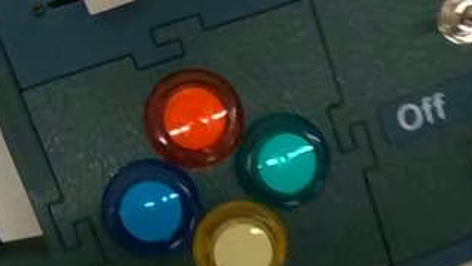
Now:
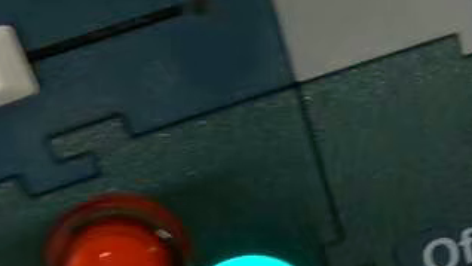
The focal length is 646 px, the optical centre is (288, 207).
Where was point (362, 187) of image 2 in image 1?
[355, 67]
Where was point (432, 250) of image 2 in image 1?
[404, 112]
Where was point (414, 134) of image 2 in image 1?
[387, 31]
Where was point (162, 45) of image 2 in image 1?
out of view
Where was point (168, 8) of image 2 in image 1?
out of view
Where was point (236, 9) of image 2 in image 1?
out of view
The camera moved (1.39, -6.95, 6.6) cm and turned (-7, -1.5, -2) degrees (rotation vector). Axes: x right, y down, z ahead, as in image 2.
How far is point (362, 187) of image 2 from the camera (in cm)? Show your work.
Match in image 1: (355, 67)
Lens distortion: small
Without the rotation = (355, 67) rotated by (7, 1.5, 2) degrees = (381, -16)
Parallax in y = -16 − 187 = -203 px
Pixels from centre = -16 − 207 = -223 px
Depth = (focal length × move down − pixels from centre × move ahead) ÷ parallax = (646 × (-6.95) − (-223) × 6.6) ÷ (-203) = (-4489.7 − (-1471.8)) ÷ (-203) = -3017.9 ÷ (-203) = 14.9 cm
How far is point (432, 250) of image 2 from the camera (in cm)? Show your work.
Match in image 1: (404, 112)
Lens distortion: small
Without the rotation = (404, 112) rotated by (7, 1.5, 2) degrees = (430, 33)
Parallax in y = 33 − 250 = -217 px
Pixels from centre = 33 − 207 = -174 px
Depth = (focal length × move down − pixels from centre × move ahead) ÷ parallax = (646 × (-6.95) − (-174) × 6.6) ÷ (-217) = (-4489.7 − (-1148.4)) ÷ (-217) = -3341.3 ÷ (-217) = 15.4 cm
